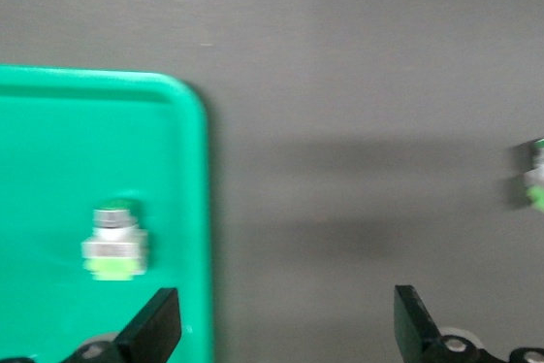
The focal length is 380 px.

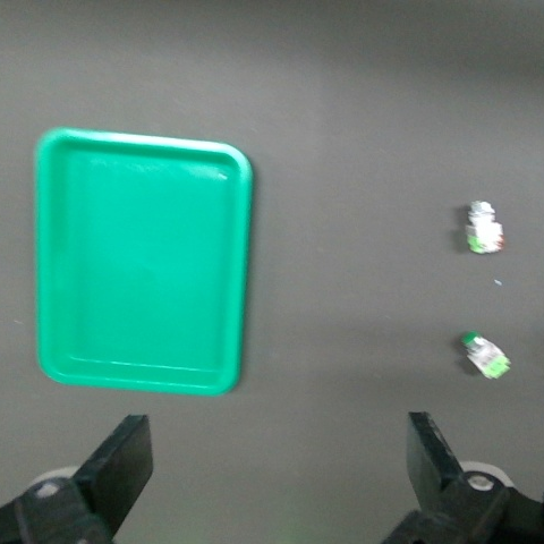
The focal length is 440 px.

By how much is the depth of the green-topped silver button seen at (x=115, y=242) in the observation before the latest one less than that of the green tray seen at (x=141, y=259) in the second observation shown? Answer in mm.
287 mm
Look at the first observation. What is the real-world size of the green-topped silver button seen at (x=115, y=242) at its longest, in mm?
approximately 67 mm
